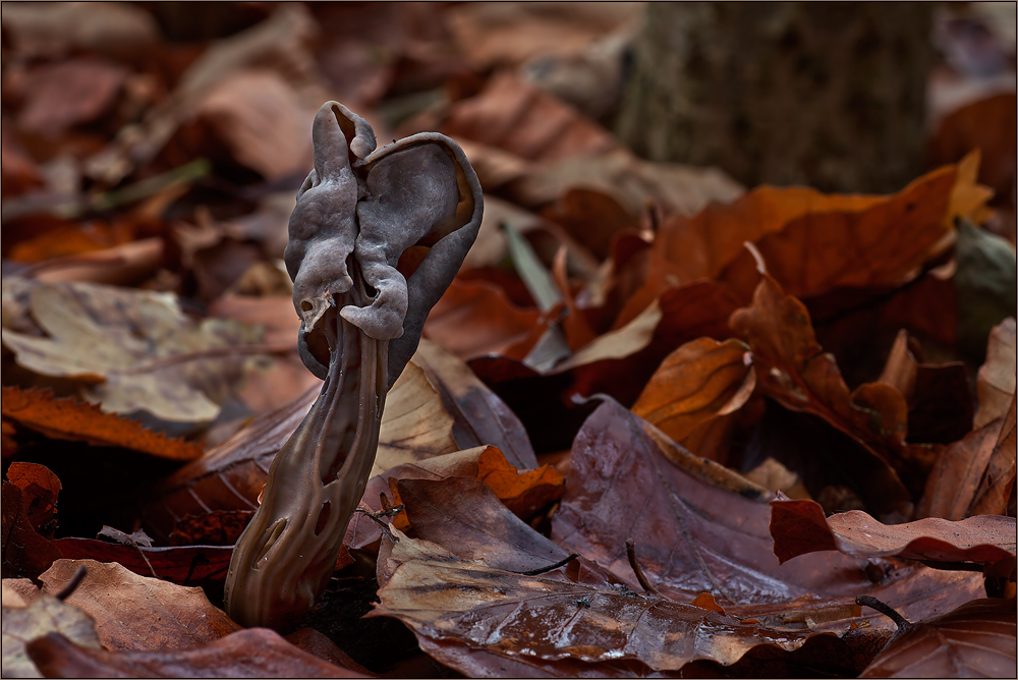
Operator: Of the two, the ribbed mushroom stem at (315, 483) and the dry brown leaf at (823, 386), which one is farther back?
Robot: dry brown leaf
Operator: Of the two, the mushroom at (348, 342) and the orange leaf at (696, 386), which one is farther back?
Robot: orange leaf
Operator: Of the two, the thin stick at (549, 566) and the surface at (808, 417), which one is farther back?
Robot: surface at (808, 417)
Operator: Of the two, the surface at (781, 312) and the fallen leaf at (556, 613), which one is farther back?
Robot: surface at (781, 312)
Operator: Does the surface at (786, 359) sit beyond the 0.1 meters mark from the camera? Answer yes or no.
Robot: yes
